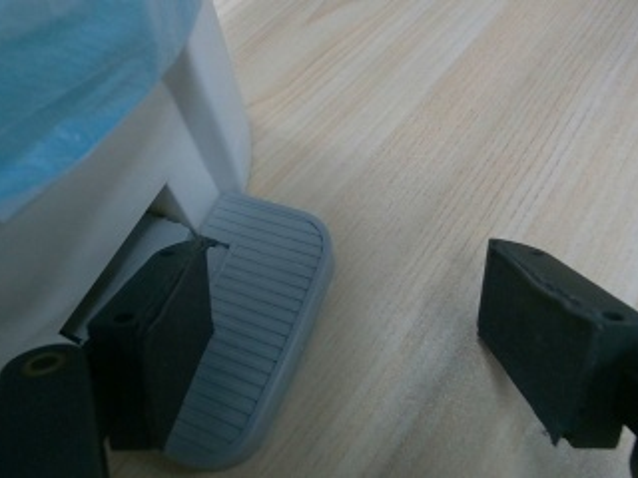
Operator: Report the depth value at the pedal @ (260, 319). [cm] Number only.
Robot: 11.0
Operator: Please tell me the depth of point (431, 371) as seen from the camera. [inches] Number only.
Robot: 4.2
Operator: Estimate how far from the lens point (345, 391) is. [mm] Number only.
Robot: 107
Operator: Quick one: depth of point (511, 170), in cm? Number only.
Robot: 13.6
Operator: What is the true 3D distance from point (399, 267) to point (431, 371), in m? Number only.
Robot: 0.030
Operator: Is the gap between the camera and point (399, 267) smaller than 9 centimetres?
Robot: no
